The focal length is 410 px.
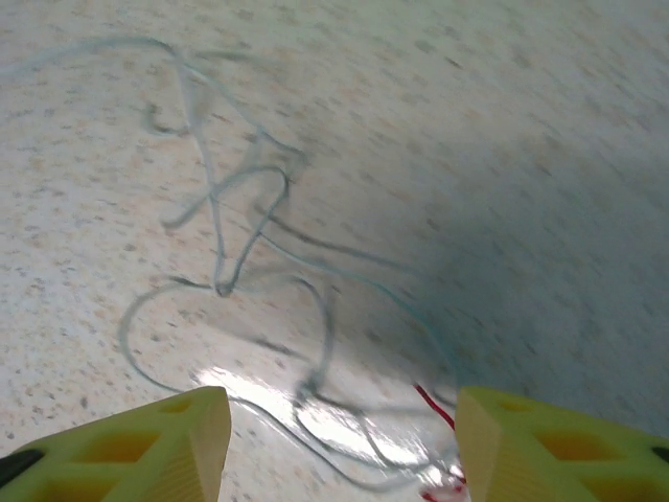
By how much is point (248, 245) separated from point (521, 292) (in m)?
0.10

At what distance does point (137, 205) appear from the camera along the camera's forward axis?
17.1 cm

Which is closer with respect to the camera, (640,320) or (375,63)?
(640,320)

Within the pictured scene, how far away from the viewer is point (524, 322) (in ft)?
0.43

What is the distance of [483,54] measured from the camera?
13.3cm

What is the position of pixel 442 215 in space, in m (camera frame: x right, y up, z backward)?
(0.036, 0.013, -0.137)

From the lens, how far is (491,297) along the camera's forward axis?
13.3 cm

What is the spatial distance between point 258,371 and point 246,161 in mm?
80

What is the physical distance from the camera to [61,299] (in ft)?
0.60

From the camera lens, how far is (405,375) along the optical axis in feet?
0.46

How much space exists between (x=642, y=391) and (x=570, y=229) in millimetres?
52

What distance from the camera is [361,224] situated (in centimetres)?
14.5

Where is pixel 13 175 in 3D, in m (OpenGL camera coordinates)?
(-0.152, 0.038, -0.191)

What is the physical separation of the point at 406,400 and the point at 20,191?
0.20 meters

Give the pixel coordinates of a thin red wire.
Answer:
[431, 403]

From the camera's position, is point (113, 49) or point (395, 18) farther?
point (113, 49)

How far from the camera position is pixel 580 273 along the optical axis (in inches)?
4.94

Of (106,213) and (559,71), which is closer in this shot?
(559,71)
